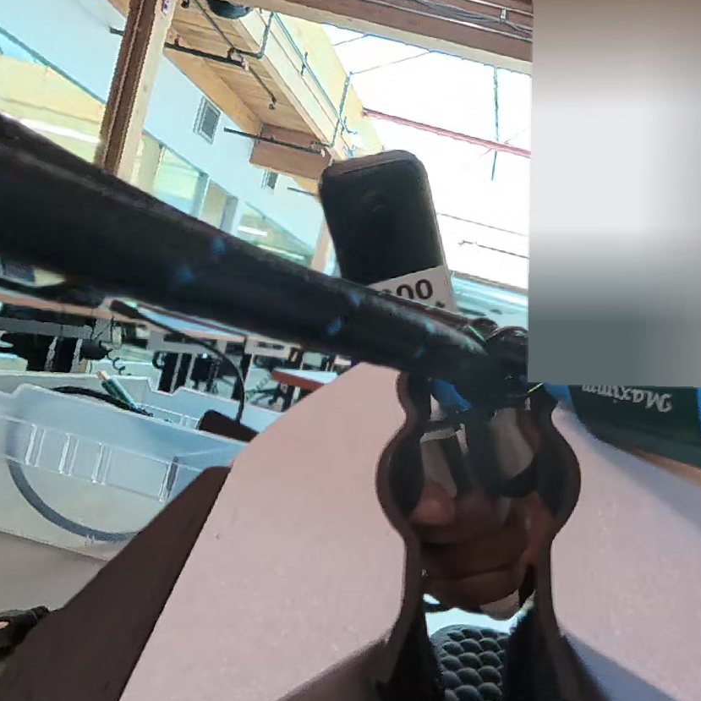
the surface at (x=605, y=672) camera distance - 6.1 cm
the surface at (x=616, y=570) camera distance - 7.1 cm
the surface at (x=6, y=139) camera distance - 5.4 cm
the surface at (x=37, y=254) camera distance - 5.3 cm
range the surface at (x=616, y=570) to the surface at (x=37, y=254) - 6.3 cm
